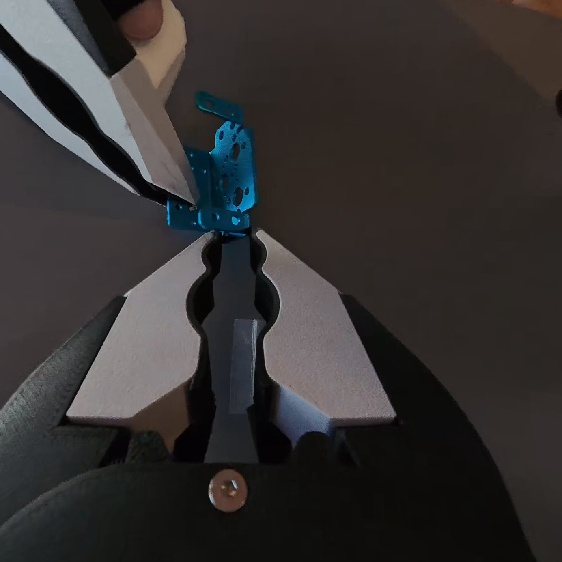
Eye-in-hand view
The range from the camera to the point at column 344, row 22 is 208 millimetres.
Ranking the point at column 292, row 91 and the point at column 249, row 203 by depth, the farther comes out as the point at column 292, row 91.
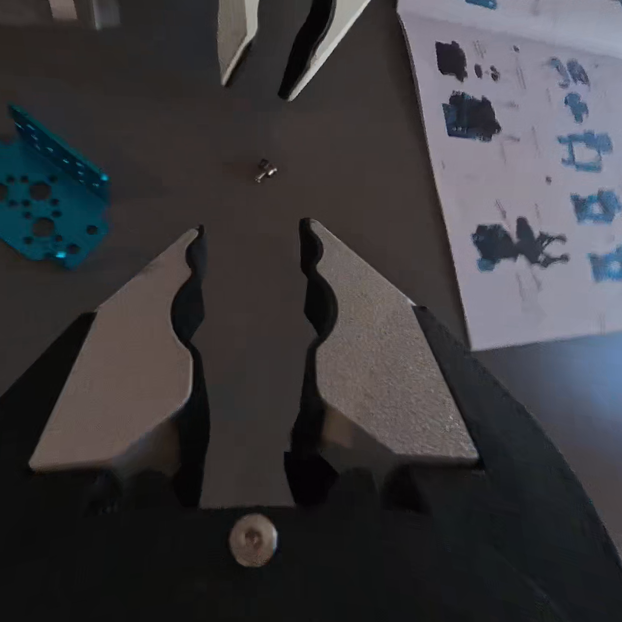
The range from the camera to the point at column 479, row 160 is 251 millimetres.
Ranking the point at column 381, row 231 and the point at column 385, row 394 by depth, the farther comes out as the point at column 381, row 231.
